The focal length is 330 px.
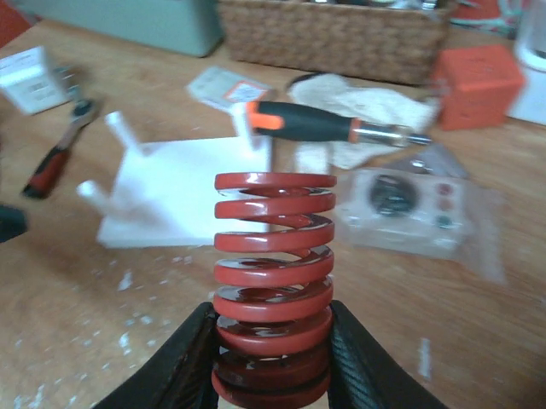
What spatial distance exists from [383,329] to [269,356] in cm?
20.6

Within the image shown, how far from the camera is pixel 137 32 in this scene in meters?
0.469

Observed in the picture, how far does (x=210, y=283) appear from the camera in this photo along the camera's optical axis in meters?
0.289

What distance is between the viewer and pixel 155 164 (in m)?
0.350

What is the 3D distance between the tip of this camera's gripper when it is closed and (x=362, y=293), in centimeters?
19.3

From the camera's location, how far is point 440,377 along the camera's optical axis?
232mm

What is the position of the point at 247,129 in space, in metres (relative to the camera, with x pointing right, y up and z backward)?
(-0.021, 0.069, -0.311)

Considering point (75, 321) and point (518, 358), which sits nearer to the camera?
point (518, 358)

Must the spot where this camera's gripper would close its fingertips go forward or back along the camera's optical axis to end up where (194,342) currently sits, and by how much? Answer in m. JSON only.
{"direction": "back", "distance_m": 0.027}

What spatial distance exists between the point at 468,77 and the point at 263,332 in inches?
12.73

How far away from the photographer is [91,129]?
0.412 m

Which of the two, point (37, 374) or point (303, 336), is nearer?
point (303, 336)

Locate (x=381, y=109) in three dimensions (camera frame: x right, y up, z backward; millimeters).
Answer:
(118, 98, -348)

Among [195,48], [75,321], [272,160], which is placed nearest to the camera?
[75,321]

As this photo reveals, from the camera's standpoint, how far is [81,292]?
0.298 metres

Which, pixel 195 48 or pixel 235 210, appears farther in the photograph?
pixel 195 48

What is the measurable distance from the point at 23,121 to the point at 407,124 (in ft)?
1.574

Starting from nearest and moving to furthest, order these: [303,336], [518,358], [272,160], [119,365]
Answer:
[303,336] → [518,358] → [119,365] → [272,160]

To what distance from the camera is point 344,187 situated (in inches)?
11.66

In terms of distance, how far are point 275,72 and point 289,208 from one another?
15.24 inches

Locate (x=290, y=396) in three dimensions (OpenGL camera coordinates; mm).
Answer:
(5, -45, -76)

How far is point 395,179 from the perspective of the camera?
25.4 cm

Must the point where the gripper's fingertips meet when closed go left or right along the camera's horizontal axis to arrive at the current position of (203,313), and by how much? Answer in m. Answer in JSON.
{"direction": "left", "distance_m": 0.017}

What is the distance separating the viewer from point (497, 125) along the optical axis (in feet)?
1.123

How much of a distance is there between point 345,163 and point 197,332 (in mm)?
283

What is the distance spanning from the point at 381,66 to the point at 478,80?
10.1 cm

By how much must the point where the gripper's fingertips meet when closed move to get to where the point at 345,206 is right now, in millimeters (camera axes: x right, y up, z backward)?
(63, 30, -187)
